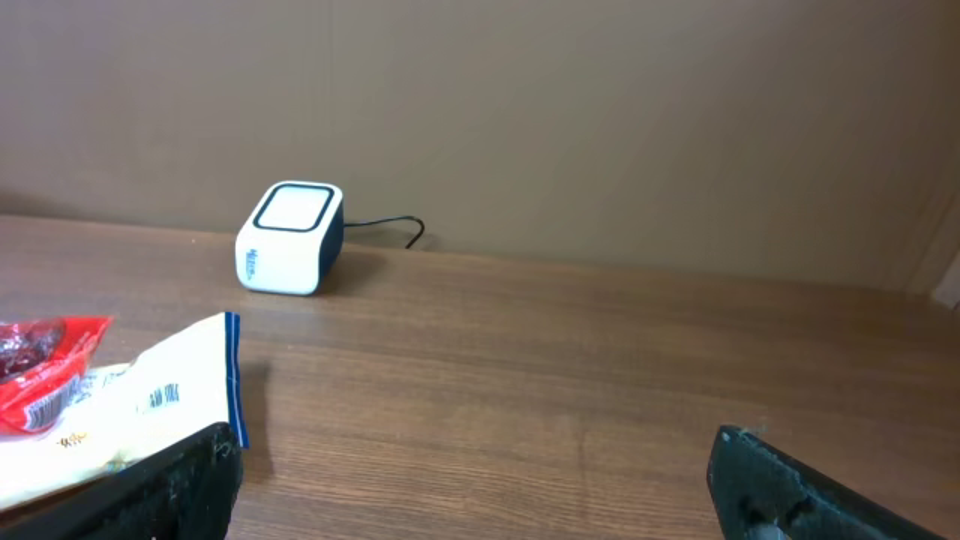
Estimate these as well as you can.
1. With 12 o'clock as straight ahead, which is closer to the direction of the white barcode scanner for a viewer in front of the camera looking back at it: 3 o'clock or 9 o'clock?
3 o'clock
2. In a list sorted by decreasing x-coordinate, would an object exactly at the image centre come before or after the printed barcode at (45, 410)?
before
3. To keep the printed barcode from colliding with the white barcode scanner, which sideways direction in the image should it not be moved, left or right?
right
4. If the rule is 'grab the white barcode scanner unless it is farther from the camera than the printed barcode', should the white barcode scanner be grabbed?
no
5. Suppose we store range-from-camera for the white barcode scanner and the printed barcode. Which gets the maximum of the two ranges, the printed barcode or the white barcode scanner?
the white barcode scanner
